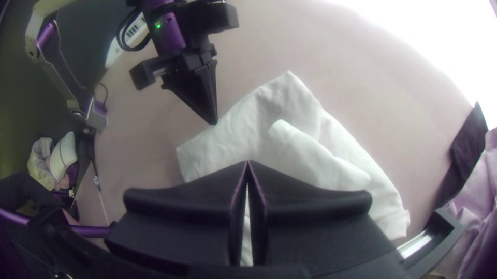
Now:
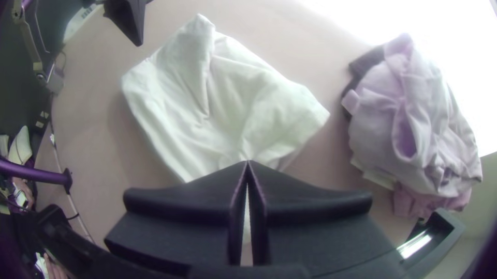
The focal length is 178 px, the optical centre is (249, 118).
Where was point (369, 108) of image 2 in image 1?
out of view
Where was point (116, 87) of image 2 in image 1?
[171, 155]
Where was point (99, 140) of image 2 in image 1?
hidden
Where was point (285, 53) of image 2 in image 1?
[394, 138]
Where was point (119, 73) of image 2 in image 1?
[173, 135]
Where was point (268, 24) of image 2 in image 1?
[373, 87]
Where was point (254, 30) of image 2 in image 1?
[357, 97]
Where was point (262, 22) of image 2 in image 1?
[365, 84]
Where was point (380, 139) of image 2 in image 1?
out of view
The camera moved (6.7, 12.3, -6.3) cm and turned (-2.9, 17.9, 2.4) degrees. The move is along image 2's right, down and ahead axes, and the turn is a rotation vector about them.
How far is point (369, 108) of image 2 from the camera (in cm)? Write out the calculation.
In image 1: out of view, so can't triangulate
Estimated depth ≈ 17.8 cm
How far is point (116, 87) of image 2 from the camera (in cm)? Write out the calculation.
In image 1: (171, 155)
Lens distortion: too large to triangulate
Estimated depth ≈ 29.2 cm
